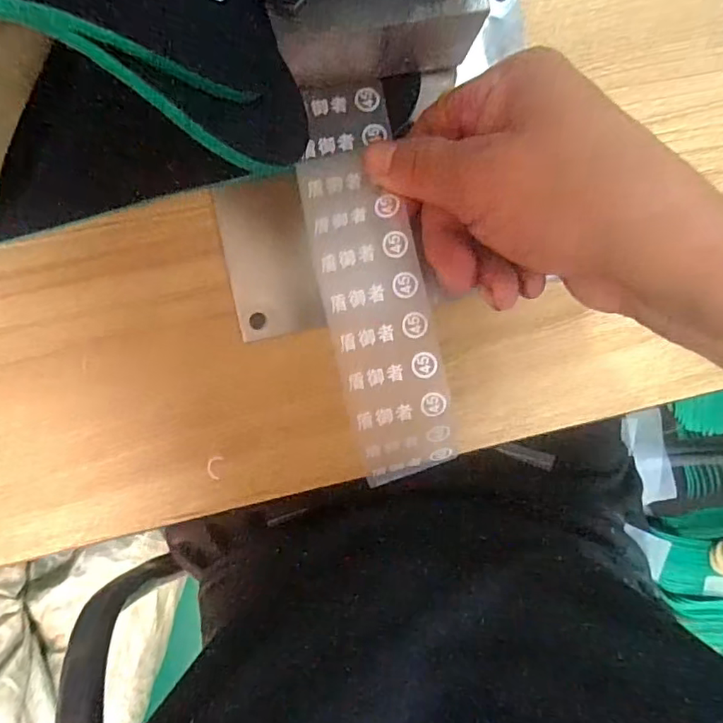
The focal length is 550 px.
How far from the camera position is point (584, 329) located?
247mm

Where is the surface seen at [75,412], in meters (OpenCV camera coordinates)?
(-0.120, 0.021, 0.229)

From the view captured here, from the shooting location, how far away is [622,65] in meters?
0.243

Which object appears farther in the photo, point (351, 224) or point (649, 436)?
point (649, 436)

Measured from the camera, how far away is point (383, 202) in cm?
21.9

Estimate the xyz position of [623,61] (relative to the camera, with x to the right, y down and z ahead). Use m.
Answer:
(0.115, -0.132, 0.243)

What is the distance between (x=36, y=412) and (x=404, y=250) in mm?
166

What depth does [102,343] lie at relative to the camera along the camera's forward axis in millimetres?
229

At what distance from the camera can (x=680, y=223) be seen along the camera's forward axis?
156 mm

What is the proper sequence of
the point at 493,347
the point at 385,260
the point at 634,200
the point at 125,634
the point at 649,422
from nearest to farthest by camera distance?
the point at 634,200
the point at 385,260
the point at 493,347
the point at 649,422
the point at 125,634

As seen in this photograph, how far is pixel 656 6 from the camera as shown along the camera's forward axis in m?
0.241

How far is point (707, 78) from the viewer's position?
0.800 ft

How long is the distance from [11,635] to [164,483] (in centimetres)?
68.7

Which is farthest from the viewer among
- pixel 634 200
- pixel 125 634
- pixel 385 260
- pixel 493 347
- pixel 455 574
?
pixel 125 634

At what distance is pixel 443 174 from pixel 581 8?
12.4 cm

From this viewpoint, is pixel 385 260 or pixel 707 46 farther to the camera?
pixel 707 46

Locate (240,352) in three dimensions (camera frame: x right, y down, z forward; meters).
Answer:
(-0.052, -0.004, 0.234)

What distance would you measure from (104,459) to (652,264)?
216 mm

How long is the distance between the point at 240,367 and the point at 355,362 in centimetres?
5.0

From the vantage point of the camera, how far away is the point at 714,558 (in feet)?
3.186

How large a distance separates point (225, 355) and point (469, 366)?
10.5cm

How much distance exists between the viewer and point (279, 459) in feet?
0.773

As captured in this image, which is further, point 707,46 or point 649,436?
point 649,436
